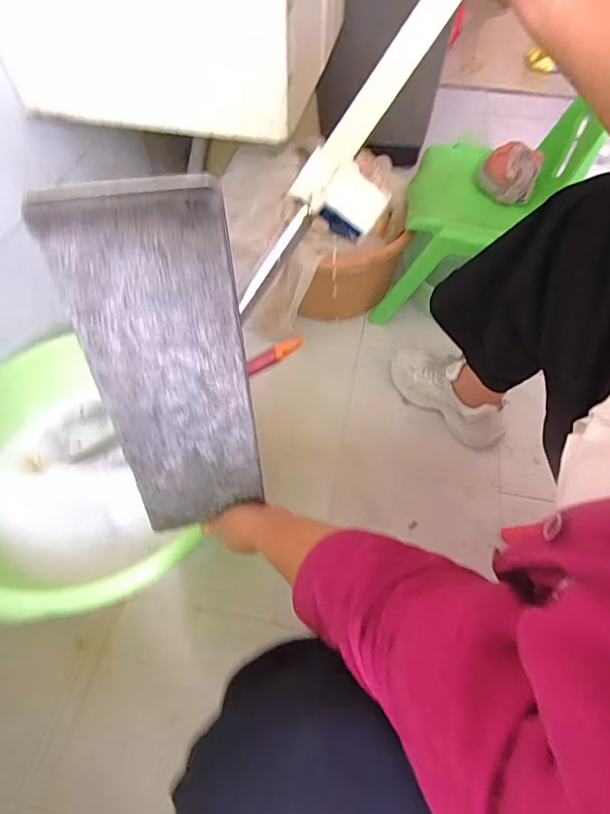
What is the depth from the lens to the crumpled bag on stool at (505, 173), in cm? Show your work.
Edges: (525, 144), (494, 201)
Actual span across the line of sight ≈ 13.2 cm
Span in the image = √((525 − 494)² + (201 − 144)²) = 65 px
Focal length ≈ 460 px
Distance from the camera = focal length × actual span / span in the image = 460 × 13.2 / 65 = 93.4 cm
